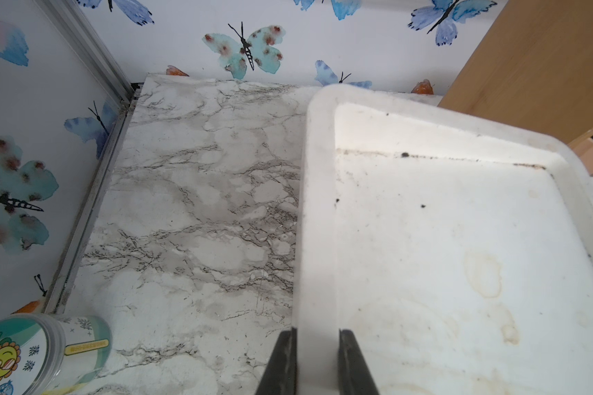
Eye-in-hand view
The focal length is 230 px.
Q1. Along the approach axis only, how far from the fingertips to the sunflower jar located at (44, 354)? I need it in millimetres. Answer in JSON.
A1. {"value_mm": 77}

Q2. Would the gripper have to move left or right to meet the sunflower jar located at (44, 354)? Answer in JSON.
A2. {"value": "left"}

